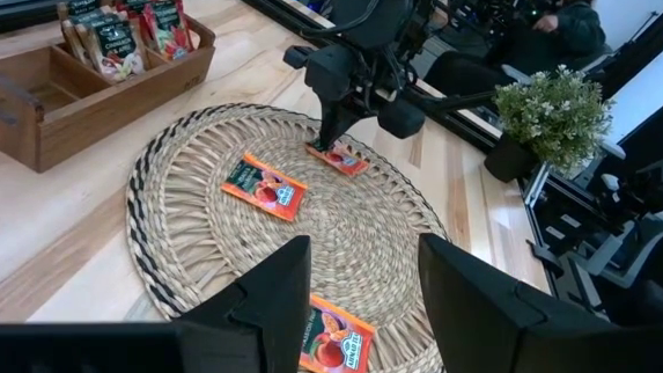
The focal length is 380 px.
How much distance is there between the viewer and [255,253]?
0.331m

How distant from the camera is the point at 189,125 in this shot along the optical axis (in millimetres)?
402

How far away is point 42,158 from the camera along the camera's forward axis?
277 mm

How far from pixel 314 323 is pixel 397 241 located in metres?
0.165

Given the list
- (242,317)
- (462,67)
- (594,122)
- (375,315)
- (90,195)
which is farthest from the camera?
(462,67)

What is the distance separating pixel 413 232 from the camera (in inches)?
18.10

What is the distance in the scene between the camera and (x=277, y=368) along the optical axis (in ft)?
0.228

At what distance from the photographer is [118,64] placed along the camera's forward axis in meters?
0.341

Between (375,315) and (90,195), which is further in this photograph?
(375,315)

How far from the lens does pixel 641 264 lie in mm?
1485

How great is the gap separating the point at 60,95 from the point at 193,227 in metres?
0.170

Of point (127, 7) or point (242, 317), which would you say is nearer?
point (242, 317)

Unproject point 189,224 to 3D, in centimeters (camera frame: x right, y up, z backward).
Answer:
(-12.1, -3.2, -31.9)

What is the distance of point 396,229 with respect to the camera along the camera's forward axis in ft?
1.467

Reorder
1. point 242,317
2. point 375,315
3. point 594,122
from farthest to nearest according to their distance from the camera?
point 594,122, point 375,315, point 242,317

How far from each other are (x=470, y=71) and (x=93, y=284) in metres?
1.870

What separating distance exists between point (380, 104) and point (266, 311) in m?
0.387

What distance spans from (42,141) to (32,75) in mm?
81

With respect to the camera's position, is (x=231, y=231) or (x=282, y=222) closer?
(x=231, y=231)

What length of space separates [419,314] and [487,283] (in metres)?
0.324

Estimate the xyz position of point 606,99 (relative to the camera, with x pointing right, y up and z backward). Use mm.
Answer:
(443, 141, -594)

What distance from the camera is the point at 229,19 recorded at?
2.050ft

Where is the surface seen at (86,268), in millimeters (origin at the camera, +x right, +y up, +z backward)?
(-169, -56, -257)
